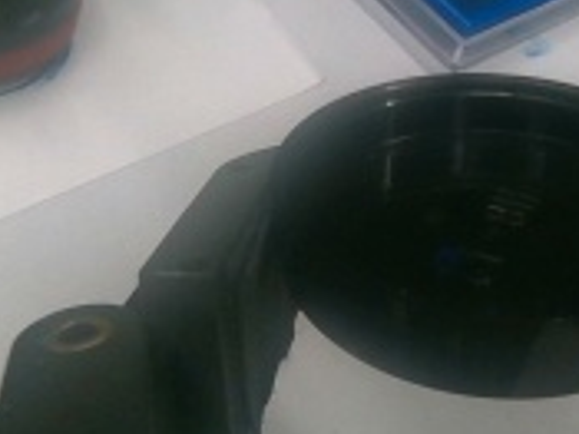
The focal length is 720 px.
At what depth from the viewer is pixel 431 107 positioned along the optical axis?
0.294ft

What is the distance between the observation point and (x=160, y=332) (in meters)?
0.071

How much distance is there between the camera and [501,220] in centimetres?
8.7

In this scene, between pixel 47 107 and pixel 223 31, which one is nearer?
pixel 47 107

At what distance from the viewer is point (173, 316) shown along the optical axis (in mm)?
70

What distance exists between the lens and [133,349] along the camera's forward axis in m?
0.068

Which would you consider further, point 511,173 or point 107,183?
point 107,183

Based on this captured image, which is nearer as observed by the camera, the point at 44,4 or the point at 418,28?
the point at 44,4

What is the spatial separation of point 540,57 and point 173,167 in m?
0.125

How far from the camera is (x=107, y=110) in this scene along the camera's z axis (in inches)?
8.01

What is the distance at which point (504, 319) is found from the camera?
0.067 metres

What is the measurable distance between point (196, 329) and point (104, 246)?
4.58 inches

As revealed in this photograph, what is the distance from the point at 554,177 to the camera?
0.280ft

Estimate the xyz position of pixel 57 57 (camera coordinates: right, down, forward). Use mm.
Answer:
(-60, -43, 204)

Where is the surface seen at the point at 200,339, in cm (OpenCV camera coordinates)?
(-0.8, 1.1, 7.0)

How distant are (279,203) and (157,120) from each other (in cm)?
12.6

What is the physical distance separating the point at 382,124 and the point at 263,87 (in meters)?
0.125
